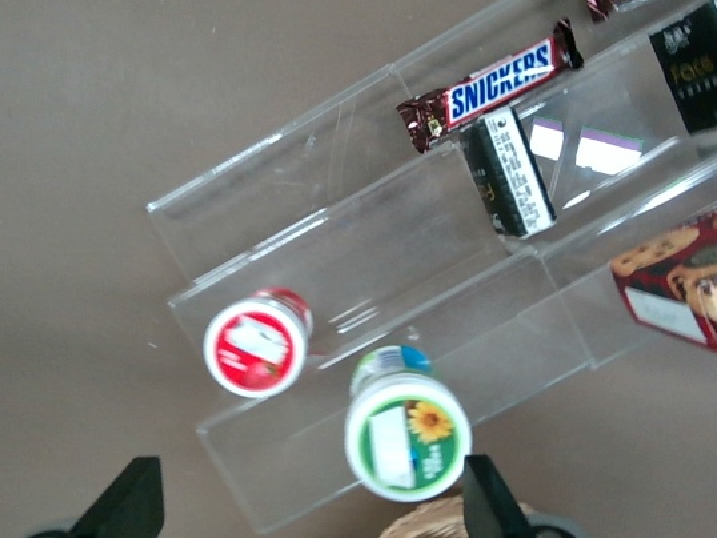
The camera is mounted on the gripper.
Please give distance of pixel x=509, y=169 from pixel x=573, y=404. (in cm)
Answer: approximately 26.2 cm
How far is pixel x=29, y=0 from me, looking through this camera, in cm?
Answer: approximately 43.1 cm
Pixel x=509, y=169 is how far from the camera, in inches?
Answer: approximately 11.9 in
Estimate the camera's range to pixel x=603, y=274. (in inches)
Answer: approximately 11.8 in
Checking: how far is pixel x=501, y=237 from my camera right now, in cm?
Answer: approximately 35.5 cm
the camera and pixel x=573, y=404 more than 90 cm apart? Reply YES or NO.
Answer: NO
